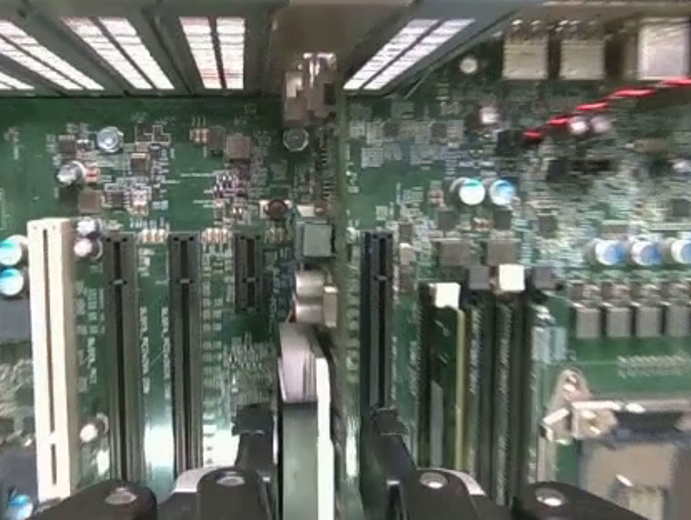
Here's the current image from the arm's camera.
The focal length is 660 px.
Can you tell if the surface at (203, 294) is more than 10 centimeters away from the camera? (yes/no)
Yes
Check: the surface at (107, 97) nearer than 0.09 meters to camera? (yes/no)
No
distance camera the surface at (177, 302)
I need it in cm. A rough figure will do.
21
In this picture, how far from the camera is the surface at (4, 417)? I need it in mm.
199
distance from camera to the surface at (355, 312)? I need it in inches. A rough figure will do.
8
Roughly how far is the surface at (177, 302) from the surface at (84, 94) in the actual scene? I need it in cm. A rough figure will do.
7
